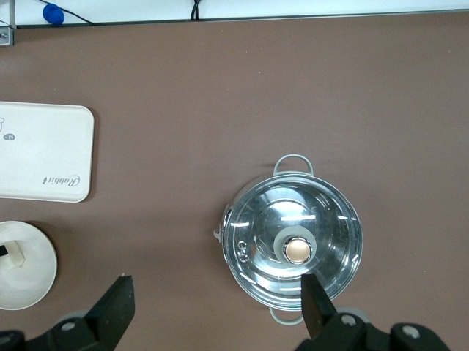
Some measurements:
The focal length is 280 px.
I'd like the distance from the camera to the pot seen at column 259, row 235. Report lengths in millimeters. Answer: 598
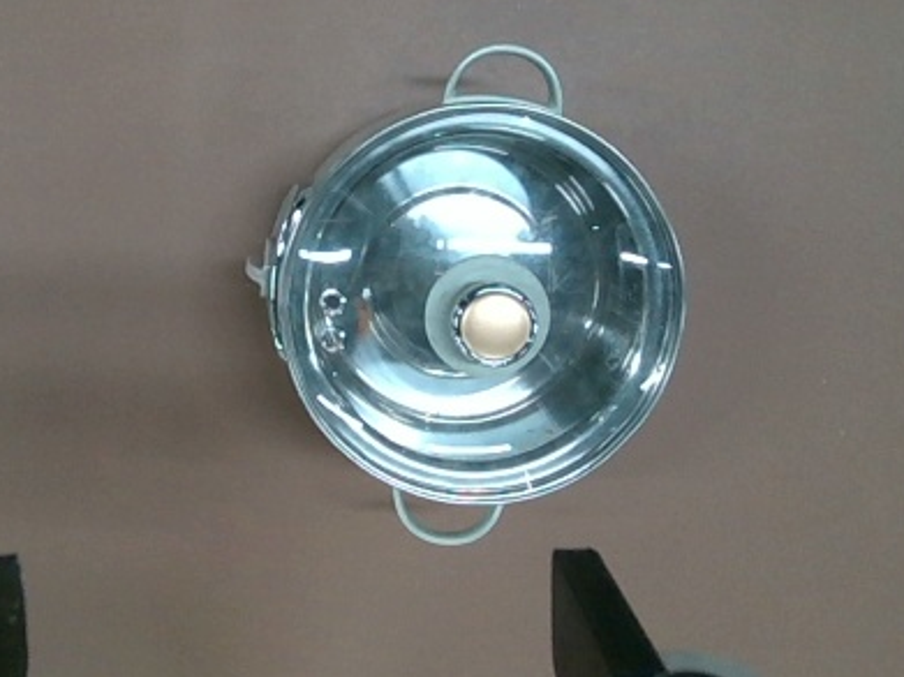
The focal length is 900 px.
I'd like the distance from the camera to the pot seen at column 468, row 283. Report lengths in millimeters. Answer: 506
